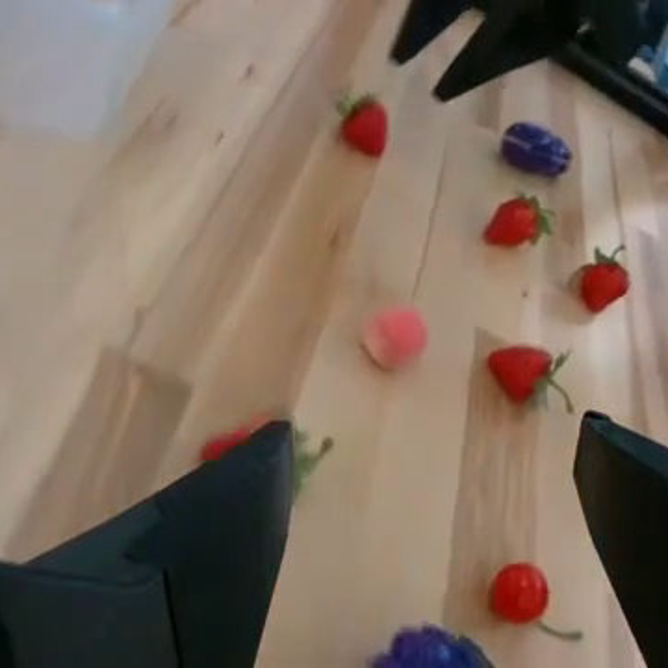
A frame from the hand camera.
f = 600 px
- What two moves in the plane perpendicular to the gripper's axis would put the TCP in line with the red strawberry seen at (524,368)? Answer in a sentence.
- The gripper should go 2.8 in right and 2.8 in down.
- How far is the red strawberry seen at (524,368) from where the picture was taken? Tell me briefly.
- 12.9 in from the camera.
